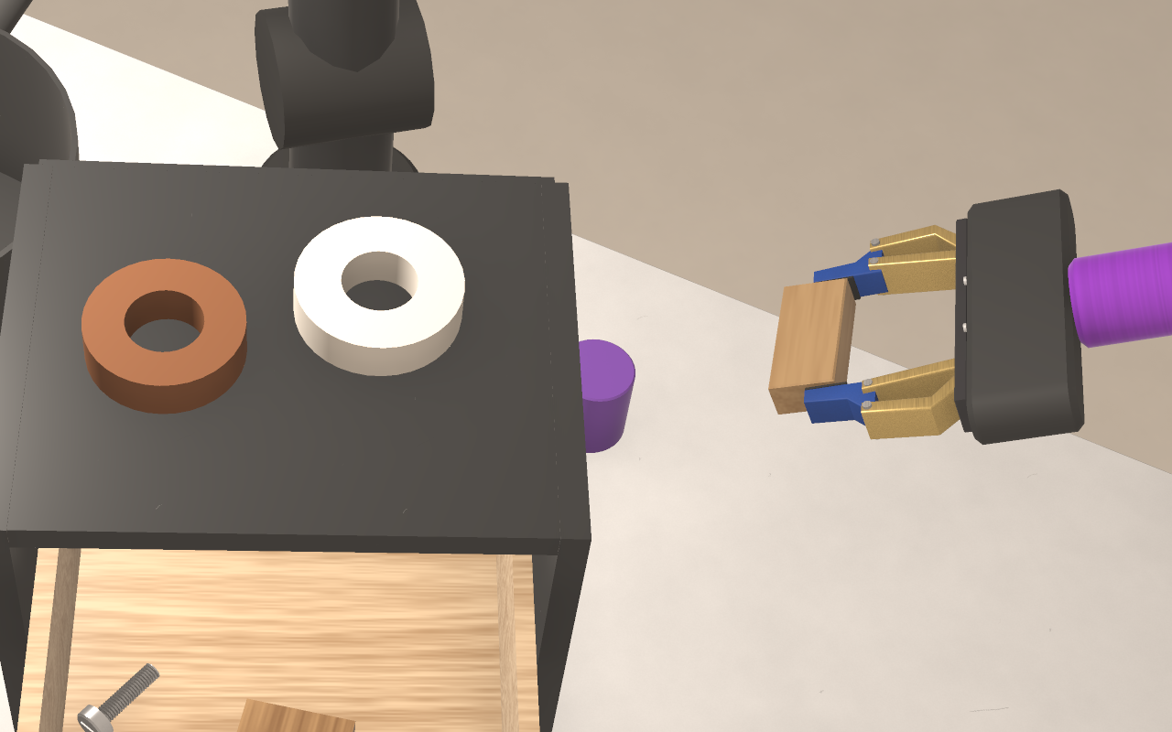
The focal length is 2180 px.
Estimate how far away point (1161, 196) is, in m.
2.293
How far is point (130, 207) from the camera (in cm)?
94.2
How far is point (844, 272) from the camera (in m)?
1.122
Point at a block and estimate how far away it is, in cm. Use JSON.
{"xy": [811, 341], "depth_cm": 108.9}
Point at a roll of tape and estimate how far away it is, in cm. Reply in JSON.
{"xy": [378, 330], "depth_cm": 89.2}
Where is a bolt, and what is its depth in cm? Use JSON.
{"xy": [116, 702], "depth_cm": 89.7}
